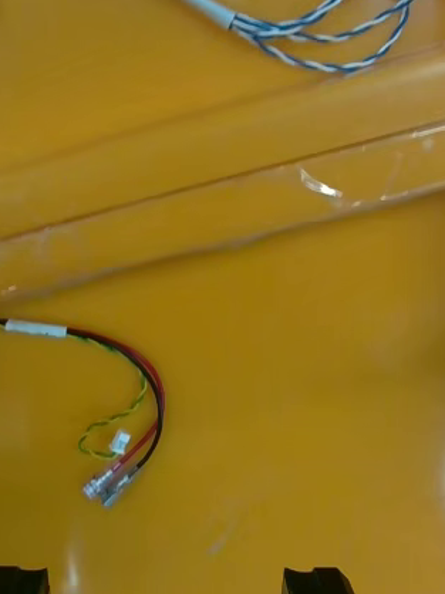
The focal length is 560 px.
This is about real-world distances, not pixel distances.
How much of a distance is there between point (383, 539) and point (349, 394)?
7.2 cm

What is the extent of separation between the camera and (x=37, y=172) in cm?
14.0

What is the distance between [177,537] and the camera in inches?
9.53

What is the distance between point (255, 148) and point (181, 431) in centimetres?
12.9

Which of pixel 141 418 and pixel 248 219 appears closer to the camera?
pixel 248 219

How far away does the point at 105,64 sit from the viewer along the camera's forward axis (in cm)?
19.1

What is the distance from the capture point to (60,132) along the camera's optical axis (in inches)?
7.69

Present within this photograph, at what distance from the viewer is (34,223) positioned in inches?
5.61

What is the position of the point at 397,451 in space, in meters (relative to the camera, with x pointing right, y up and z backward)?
(0.071, -0.063, -0.236)

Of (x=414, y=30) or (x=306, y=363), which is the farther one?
(x=306, y=363)

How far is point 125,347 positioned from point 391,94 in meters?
0.13

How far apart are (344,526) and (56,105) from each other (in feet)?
0.68

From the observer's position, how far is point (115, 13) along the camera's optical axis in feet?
0.61

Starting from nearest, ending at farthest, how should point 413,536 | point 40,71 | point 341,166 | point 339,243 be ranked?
point 341,166
point 40,71
point 339,243
point 413,536

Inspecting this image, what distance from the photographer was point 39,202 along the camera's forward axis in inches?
5.56

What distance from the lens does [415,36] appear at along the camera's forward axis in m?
0.19

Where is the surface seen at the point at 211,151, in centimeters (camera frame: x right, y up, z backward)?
(-0.3, 3.6, -14.1)

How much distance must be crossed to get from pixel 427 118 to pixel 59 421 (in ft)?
0.56

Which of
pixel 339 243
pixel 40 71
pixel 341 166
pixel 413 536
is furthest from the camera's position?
pixel 413 536

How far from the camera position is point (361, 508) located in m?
0.24

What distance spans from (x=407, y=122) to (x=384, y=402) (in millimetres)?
124

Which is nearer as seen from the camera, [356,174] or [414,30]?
[356,174]

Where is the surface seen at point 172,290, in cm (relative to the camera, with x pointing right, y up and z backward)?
(-1.9, 0.2, -21.3)
